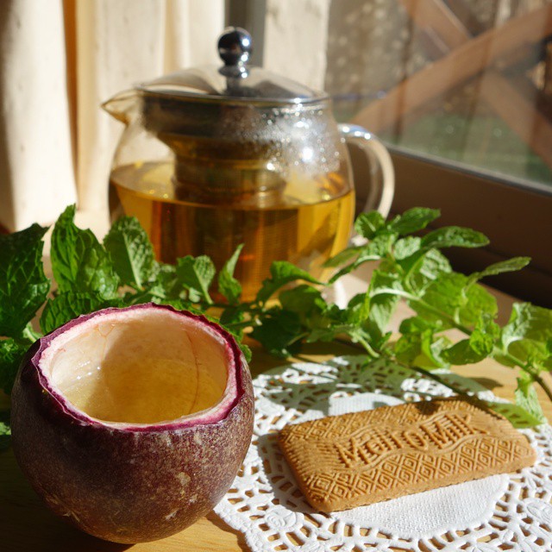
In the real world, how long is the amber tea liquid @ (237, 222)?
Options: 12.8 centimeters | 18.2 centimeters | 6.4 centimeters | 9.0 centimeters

12.8 centimeters

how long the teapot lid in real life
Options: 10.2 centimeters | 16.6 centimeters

10.2 centimeters

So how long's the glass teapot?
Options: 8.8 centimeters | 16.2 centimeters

16.2 centimeters

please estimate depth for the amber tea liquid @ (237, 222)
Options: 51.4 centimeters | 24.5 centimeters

51.4 centimeters

